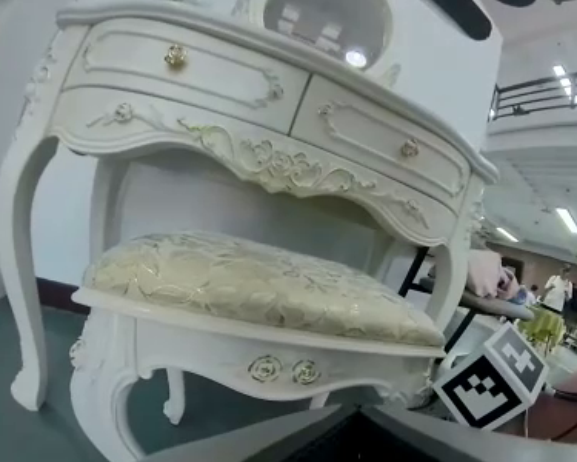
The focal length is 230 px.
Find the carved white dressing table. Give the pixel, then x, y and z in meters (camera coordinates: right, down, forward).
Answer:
[253, 100], at (-0.059, -0.194, 0.355)

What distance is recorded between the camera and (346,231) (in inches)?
32.59

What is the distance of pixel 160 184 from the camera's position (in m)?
0.713

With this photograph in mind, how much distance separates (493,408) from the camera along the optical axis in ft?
0.317

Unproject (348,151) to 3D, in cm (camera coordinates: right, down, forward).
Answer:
(9.3, -13.4, 38.2)

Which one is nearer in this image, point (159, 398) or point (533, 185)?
point (159, 398)

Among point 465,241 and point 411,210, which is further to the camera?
point 465,241

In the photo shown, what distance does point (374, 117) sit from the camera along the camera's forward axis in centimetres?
37.6

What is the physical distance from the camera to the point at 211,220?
0.750 meters

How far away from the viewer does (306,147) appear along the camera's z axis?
0.372 metres

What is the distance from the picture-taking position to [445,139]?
38.1cm

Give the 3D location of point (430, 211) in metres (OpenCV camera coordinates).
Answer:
(0.263, -0.049, 0.395)

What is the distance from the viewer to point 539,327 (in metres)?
1.718

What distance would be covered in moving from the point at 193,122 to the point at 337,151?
8.57 inches

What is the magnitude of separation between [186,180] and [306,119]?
0.479 metres

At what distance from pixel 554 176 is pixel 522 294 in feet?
10.808

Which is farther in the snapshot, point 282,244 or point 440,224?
point 282,244

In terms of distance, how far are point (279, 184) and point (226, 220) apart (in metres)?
0.427

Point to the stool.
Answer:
[253,291]
